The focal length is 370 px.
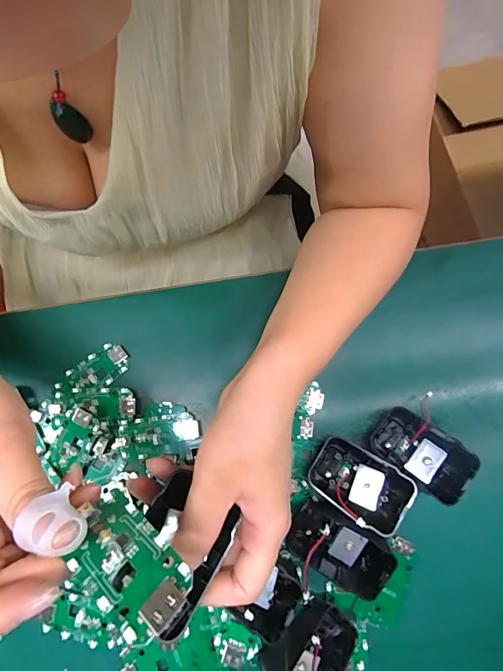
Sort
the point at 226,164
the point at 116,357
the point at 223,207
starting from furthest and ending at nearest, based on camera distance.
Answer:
1. the point at 116,357
2. the point at 223,207
3. the point at 226,164

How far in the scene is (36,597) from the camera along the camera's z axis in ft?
0.430

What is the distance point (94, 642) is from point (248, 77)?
37.5cm

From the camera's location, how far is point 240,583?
7.52 inches

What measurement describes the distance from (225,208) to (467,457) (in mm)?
252

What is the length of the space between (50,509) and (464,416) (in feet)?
0.999

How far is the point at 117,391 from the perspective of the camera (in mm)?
299

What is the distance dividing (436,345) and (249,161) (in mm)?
221

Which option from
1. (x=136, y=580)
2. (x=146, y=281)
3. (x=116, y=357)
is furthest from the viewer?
(x=146, y=281)

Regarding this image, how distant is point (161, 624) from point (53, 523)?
0.056 m

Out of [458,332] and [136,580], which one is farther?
[458,332]

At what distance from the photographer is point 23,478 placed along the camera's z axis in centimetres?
15.7

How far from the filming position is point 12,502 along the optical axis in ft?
0.497

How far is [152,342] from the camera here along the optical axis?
0.319m

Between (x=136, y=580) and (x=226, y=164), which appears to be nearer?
(x=136, y=580)

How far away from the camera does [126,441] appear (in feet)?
0.976

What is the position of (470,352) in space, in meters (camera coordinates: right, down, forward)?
(0.189, 0.014, 0.321)

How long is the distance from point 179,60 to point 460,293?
0.969ft

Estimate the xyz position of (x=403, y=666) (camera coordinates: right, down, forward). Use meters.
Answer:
(0.112, 0.244, 0.274)

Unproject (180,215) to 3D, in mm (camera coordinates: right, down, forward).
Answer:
(-49, -83, 259)

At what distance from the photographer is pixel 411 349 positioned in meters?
0.324

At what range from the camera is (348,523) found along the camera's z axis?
0.852 feet
